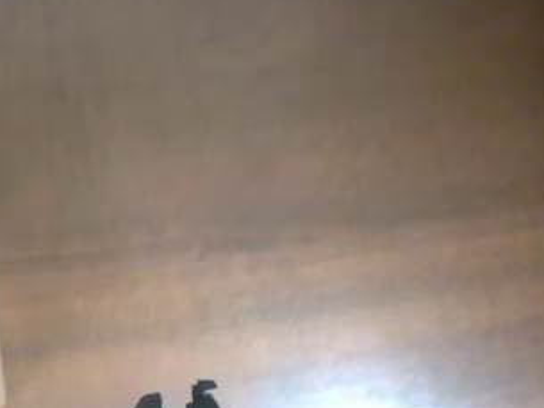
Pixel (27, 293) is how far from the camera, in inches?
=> 17.0 inches.
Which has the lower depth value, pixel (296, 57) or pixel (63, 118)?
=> Pixel (63, 118).
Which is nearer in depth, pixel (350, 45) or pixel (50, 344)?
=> Pixel (50, 344).
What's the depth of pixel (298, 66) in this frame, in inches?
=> 21.2 inches.
